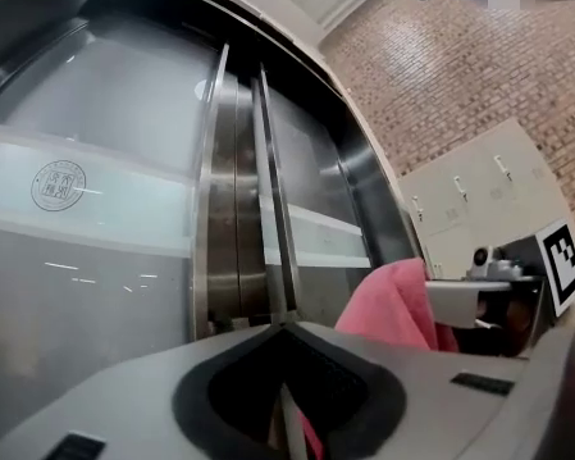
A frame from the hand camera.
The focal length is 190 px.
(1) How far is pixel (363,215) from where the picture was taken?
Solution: 1.167 meters.
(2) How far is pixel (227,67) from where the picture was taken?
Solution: 0.819 meters.
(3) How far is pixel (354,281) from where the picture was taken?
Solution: 0.864 meters.
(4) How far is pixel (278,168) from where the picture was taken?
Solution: 0.624 meters.
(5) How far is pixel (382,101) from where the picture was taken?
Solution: 1.692 meters.
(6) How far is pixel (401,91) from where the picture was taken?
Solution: 1.544 meters.
